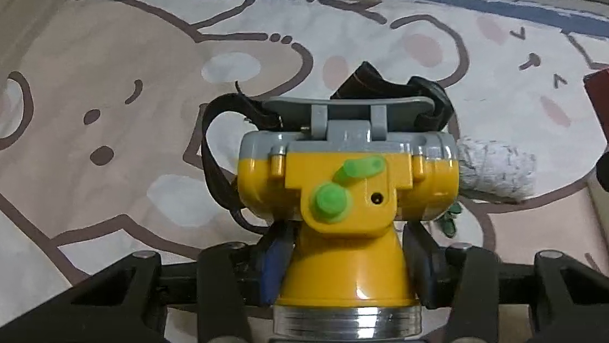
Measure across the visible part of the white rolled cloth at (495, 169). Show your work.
Physical size ≈ 4.7 cm
Edge pixels: (493, 195), (499, 141)
Apparent size = √((499 - 493)² + (195 - 141)²) = 54 px
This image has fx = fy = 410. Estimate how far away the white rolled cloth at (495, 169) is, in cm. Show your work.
Distance from the camera = focal length · physical size / apparent size = 410 · 4.7 / 54 = 35.7 cm
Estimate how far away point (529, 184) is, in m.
0.333
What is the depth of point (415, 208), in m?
0.129
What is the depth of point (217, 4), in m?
0.478
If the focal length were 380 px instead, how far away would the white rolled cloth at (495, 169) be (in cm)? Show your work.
Distance from the camera = focal length · physical size / apparent size = 380 · 4.7 / 54 = 33.1 cm
